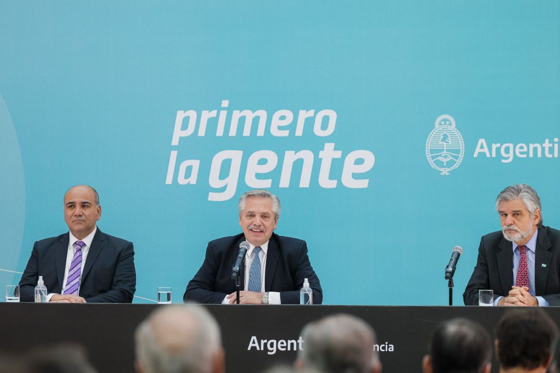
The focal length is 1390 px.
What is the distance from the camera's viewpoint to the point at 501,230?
884 cm

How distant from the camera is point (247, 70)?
33.3 feet

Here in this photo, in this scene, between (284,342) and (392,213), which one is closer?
(284,342)

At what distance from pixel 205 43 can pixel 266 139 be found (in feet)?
2.79

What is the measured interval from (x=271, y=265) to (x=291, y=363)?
2.44m

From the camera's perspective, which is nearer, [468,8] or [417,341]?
[417,341]

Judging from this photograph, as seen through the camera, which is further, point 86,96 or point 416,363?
point 86,96

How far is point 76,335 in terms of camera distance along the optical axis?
21.5 feet

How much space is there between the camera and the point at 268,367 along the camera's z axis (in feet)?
21.1

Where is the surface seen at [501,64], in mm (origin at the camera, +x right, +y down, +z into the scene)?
(1595, -879, 9953)

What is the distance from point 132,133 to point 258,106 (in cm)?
95

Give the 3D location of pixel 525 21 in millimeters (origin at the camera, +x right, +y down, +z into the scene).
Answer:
(1765, -1191, 9961)

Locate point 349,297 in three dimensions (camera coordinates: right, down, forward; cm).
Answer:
(50, 80, 999)

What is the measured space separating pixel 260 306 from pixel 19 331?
3.76ft

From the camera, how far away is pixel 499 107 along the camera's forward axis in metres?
9.91

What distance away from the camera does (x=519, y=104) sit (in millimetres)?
9883

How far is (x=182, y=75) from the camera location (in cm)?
1018

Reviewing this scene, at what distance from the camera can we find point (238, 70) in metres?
10.2

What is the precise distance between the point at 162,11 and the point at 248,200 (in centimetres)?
211

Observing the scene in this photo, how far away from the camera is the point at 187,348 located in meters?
2.80

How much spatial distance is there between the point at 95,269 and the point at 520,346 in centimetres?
517
